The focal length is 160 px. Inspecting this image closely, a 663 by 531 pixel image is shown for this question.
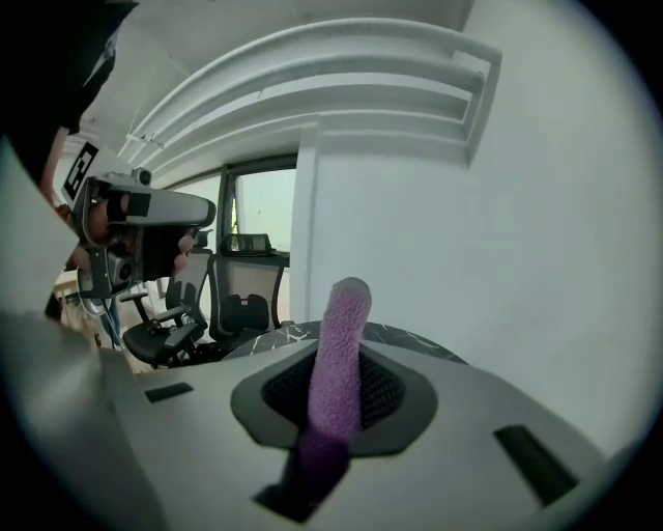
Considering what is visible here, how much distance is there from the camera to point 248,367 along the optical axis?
0.06 m

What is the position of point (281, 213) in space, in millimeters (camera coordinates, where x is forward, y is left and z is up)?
(1109, 410, 383)

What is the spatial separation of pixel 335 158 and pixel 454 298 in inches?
39.65

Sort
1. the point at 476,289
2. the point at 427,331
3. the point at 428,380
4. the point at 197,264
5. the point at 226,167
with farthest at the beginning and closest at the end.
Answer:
1. the point at 226,167
2. the point at 197,264
3. the point at 427,331
4. the point at 476,289
5. the point at 428,380

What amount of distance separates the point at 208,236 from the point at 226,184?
50.2cm

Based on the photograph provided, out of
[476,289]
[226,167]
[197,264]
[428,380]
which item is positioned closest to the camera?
[428,380]

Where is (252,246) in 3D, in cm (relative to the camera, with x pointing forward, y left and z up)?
(99.1, 57.1, 12.1)

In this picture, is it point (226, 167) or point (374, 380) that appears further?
point (226, 167)

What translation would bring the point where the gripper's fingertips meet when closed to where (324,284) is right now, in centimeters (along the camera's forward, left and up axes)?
(79.5, 5.7, -6.7)

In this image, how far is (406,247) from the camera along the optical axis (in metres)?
0.76

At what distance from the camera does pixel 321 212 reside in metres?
0.82

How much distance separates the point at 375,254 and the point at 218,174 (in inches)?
63.09

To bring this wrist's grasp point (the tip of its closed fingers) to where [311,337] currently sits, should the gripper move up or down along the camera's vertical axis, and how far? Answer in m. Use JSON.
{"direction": "down", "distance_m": 0.220}

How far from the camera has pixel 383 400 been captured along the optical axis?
63 millimetres

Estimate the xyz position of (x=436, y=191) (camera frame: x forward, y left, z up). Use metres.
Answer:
(0.672, -0.512, 0.369)

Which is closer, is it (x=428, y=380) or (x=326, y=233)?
(x=428, y=380)

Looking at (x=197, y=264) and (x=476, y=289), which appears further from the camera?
(x=197, y=264)

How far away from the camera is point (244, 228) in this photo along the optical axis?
1.24 metres

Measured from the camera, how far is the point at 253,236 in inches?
39.47

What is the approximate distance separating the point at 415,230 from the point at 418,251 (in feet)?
0.35

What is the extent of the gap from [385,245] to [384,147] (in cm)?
51.7

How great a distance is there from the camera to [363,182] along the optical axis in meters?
0.75

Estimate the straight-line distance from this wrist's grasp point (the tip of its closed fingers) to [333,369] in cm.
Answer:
2.8

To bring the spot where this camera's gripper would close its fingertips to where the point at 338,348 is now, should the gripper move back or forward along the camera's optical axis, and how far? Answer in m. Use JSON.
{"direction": "back", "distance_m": 0.021}

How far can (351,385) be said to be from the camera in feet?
0.25

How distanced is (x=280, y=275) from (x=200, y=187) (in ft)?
4.72

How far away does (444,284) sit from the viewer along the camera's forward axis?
29.12 inches
